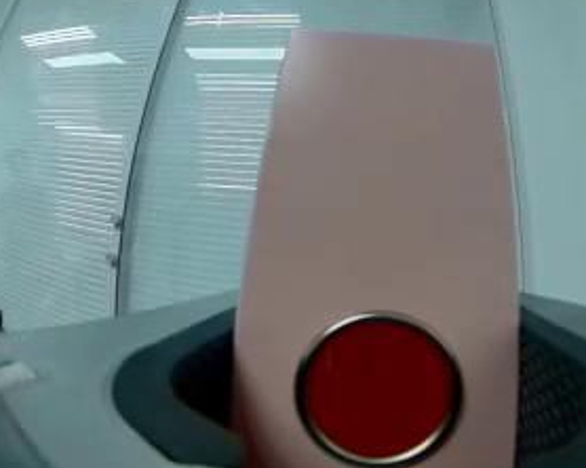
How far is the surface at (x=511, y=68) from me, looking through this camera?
26 inches.
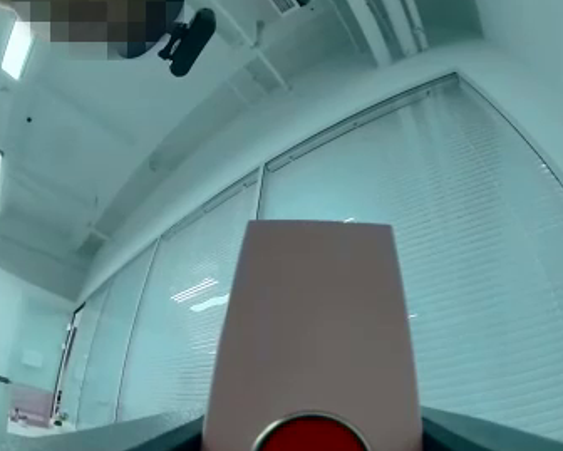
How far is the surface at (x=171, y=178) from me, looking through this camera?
95 inches.
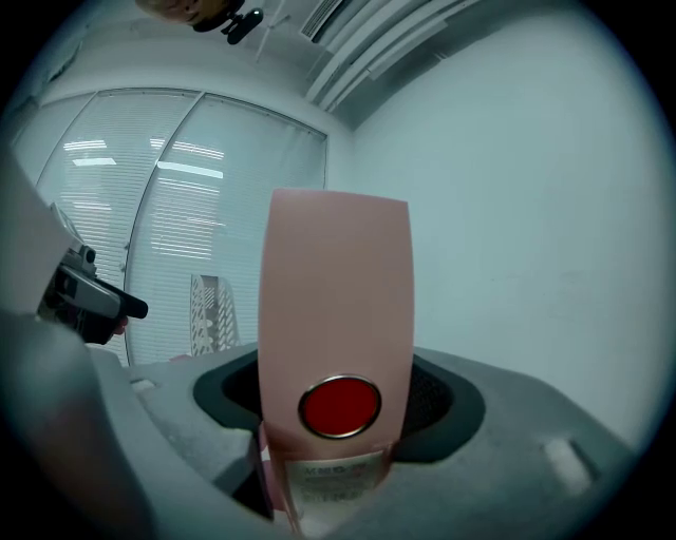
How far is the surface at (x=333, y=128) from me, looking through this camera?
48 inches.
